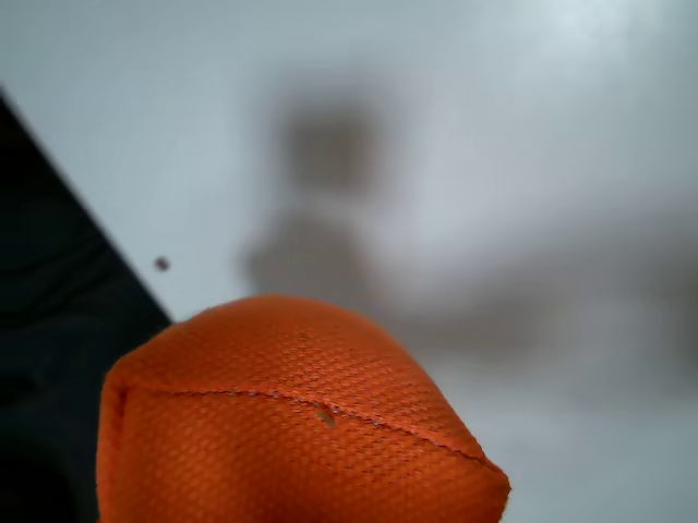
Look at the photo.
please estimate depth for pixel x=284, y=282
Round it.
Approx. 0.22 meters.
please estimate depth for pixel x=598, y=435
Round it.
Approx. 0.23 meters.
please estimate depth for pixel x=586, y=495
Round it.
Approx. 0.25 meters.
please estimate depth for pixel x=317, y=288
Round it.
Approx. 0.22 meters.
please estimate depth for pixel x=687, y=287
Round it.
Approx. 0.18 meters.
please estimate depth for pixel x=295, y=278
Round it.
Approx. 0.22 meters.
